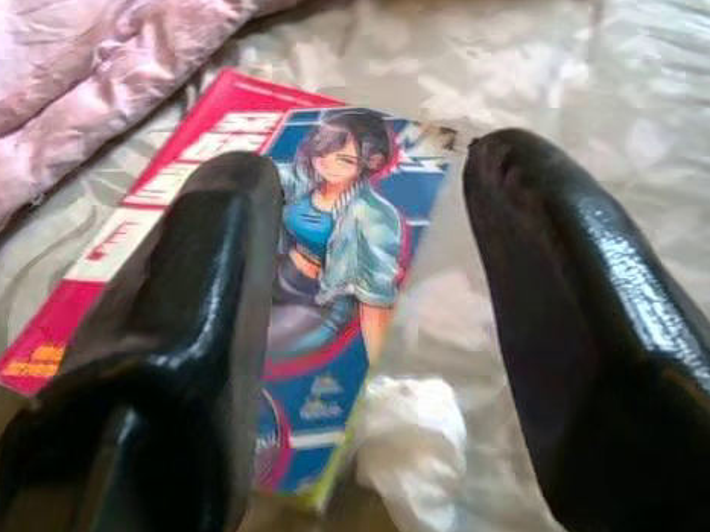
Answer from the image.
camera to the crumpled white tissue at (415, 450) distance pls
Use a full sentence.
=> The depth of the crumpled white tissue at (415, 450) is 0.234 metres.
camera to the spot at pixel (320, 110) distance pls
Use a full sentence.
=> The depth of the spot at pixel (320, 110) is 0.328 metres.
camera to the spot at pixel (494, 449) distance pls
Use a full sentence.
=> The depth of the spot at pixel (494, 449) is 0.259 metres.
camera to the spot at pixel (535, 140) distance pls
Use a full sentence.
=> The depth of the spot at pixel (535, 140) is 0.087 metres.
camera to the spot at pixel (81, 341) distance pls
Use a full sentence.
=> The depth of the spot at pixel (81, 341) is 0.071 metres.
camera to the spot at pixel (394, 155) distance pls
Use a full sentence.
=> The depth of the spot at pixel (394, 155) is 0.311 metres.
